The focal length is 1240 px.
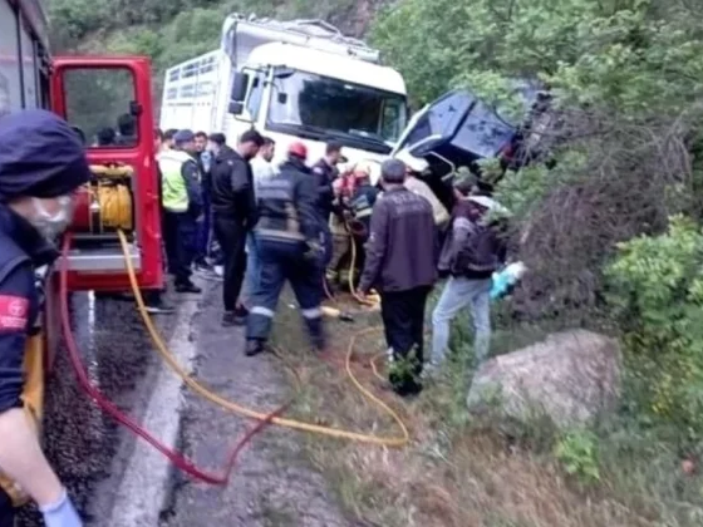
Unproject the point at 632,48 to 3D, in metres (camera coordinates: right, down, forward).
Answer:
(1.67, -1.29, 7.48)

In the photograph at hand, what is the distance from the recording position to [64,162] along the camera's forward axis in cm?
277

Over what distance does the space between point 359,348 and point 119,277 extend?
1.94 metres

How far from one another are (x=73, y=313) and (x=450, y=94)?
220 inches

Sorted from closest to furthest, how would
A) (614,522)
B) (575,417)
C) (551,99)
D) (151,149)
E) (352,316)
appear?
(614,522)
(575,417)
(551,99)
(151,149)
(352,316)

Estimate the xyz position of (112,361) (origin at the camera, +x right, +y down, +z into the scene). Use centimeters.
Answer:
(-178, 73, 918)

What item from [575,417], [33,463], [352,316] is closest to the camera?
[33,463]

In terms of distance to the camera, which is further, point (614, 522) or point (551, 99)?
point (551, 99)

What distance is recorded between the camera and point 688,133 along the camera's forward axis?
282 inches

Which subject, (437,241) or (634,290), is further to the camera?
(437,241)

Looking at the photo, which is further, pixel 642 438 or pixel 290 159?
pixel 290 159

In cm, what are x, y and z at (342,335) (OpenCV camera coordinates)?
(-8, 59, 1017)

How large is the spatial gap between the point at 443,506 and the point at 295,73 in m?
11.2

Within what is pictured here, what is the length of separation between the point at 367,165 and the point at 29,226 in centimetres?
1182

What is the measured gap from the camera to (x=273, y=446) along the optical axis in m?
6.79

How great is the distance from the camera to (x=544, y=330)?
332 inches

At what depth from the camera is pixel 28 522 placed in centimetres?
574

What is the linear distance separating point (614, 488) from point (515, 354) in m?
1.87

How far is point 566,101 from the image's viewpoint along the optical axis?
297 inches

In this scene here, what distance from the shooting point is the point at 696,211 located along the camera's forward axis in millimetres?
7447

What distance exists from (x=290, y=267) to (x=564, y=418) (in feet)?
10.2

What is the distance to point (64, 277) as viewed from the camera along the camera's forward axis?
309 inches

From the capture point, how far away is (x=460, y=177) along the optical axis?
8788mm
